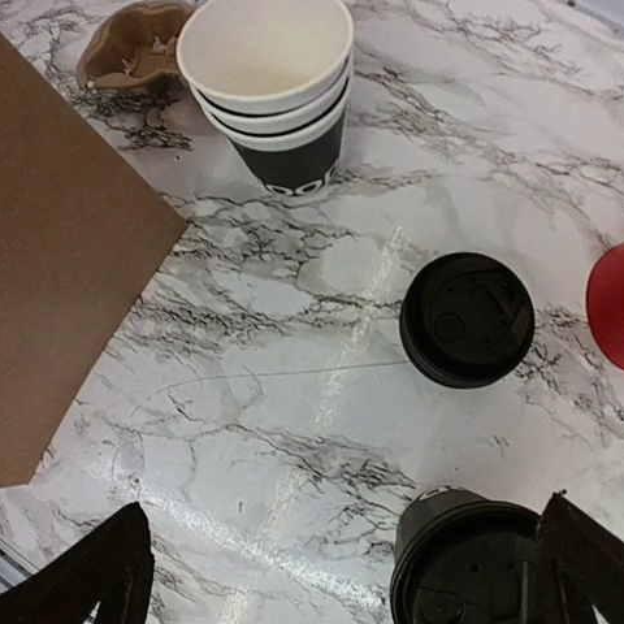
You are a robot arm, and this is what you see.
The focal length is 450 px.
[request] When the cup is moved to the black lid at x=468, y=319, is the motion up or down in the image?
a. up
b. down
[reply] b.
[request] Horizontally in the image, which side of the cup is the gripper on?
a. left
b. right
[reply] b.
[request] Tell me if the gripper is on the right or left side of the black lid as shown in the photo.
a. left
b. right
[reply] a.
